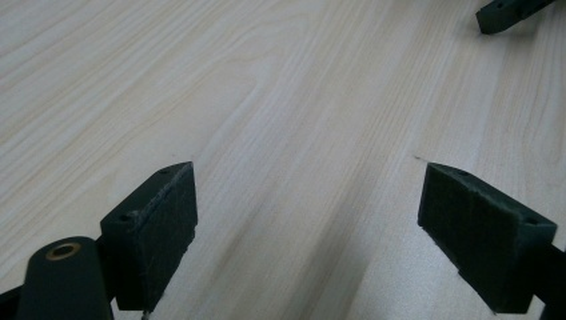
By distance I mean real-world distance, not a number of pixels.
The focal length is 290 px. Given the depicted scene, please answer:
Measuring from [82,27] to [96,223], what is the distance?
0.444ft

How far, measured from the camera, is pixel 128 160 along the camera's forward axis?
0.467 feet

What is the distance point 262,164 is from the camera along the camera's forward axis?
144 mm

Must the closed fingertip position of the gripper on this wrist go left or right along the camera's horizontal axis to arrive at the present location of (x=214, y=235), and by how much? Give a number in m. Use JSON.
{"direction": "left", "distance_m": 0.040}

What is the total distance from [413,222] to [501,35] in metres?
0.155

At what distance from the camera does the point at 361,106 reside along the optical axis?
163mm

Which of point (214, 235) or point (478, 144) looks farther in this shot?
point (478, 144)

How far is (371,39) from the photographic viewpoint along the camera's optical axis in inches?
7.41

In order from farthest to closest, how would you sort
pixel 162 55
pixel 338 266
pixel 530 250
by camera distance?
pixel 162 55
pixel 338 266
pixel 530 250

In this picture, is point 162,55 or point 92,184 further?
point 162,55

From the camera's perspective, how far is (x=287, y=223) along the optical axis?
0.429 feet

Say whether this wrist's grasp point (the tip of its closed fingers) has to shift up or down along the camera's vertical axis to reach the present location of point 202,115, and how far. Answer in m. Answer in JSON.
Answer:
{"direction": "up", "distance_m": 0.032}

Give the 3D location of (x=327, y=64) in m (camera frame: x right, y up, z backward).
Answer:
(0.027, 0.058, -0.176)

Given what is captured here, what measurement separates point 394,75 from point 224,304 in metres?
0.154

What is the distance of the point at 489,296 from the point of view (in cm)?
6.9

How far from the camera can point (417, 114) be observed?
0.161 metres

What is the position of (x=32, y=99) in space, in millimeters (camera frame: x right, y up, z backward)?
(-137, 33, -158)

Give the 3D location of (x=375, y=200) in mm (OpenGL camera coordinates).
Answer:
(44, -19, -137)

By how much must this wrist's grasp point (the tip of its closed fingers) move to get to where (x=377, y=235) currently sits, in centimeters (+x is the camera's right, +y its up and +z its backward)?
(3.3, -2.6, -1.6)

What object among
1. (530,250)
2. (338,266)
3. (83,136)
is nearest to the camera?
(530,250)

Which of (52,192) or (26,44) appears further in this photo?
(26,44)

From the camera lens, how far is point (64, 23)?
0.610 ft

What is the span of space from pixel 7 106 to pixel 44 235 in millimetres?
82

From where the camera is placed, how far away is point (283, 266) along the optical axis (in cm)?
12.3

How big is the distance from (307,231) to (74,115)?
0.137m

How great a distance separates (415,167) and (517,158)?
56 millimetres

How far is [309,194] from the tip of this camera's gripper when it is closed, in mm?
26
